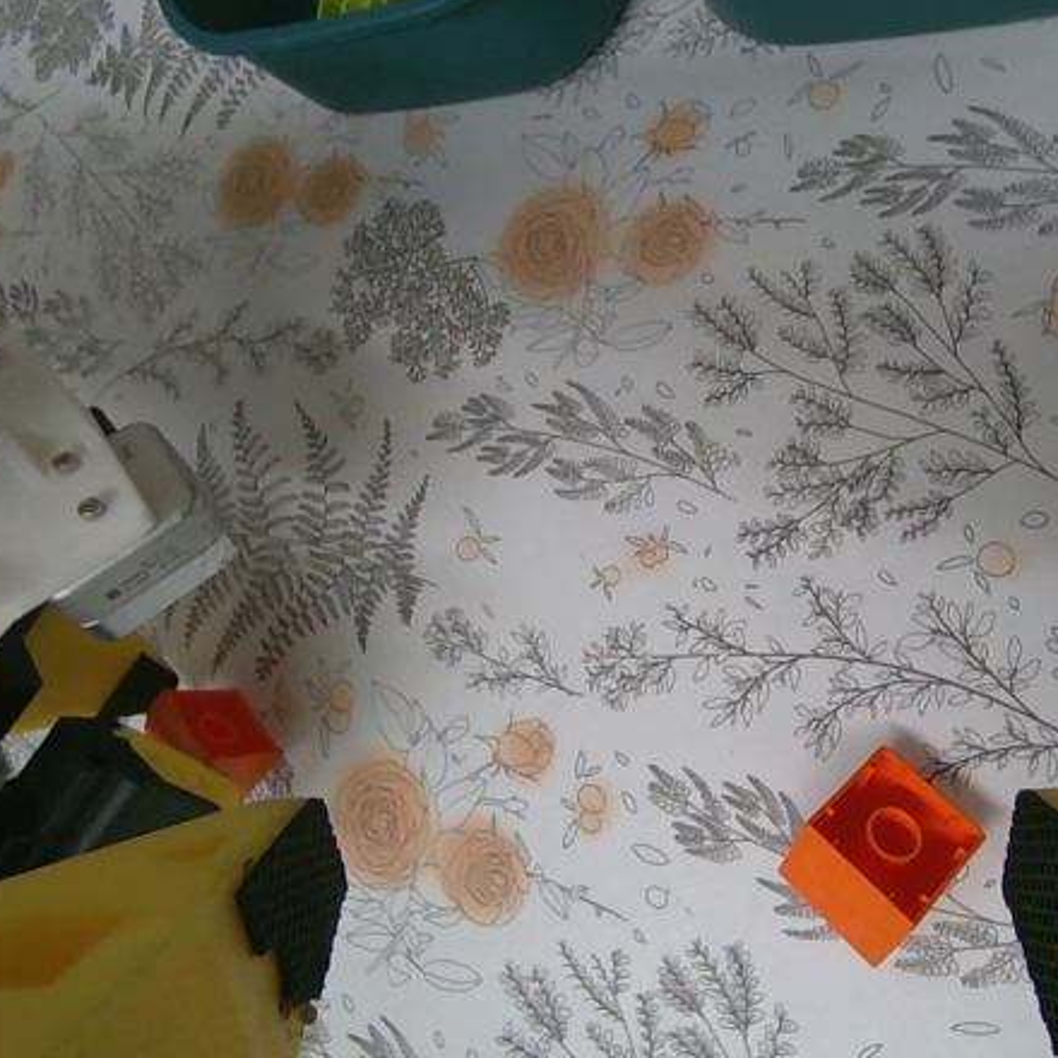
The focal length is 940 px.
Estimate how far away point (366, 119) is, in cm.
35.7
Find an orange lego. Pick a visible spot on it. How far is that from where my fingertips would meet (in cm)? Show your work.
Where the fingertips would meet: pixel (675, 837), depth ~ 9.3 cm
Orange lego: pixel (878, 854), depth ~ 21.2 cm
Ahead = object depth - fingertip depth = 21.2 - 9.3 = 11.9 cm
Right of the fingertips ~ 4.8 cm
Down from the fingertips ~ 4.9 cm
Total distance = sqrt(ahead**2 + right**2 + down**2) = sqrt(11.9**2 + 4.8**2 + 4.9**2) = 13.7 cm
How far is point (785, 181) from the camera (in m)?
0.283
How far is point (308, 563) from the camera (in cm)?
32.6
